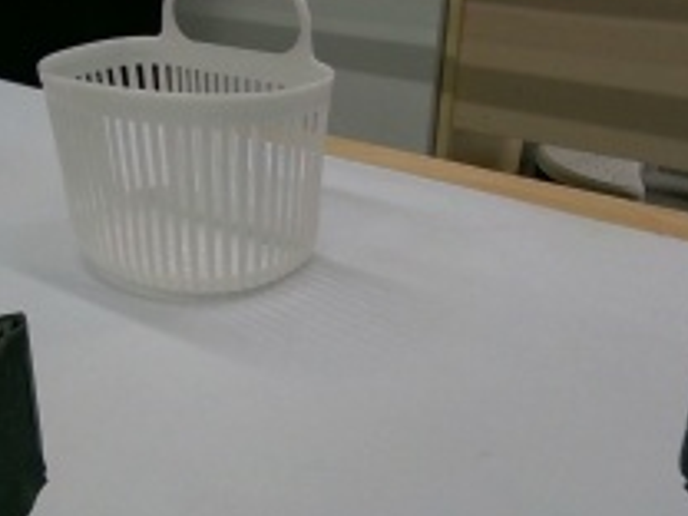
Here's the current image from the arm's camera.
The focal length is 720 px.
In terms of distance to the camera, between point (47,454) and point (597,173) the larger belongs to point (597,173).
Point (444,454) has a depth from the camera of 25 centimeters.
Point (597,173) lies at a distance from point (47,454) of about 195 centimeters.
Seen from the camera, point (312,137) lies at a depth of 32 centimeters.
When point (514,444) and point (21,256) are compared by camera distance, the farther is point (21,256).
Along the camera's viewing axis, point (239,84) is 37 centimeters out.
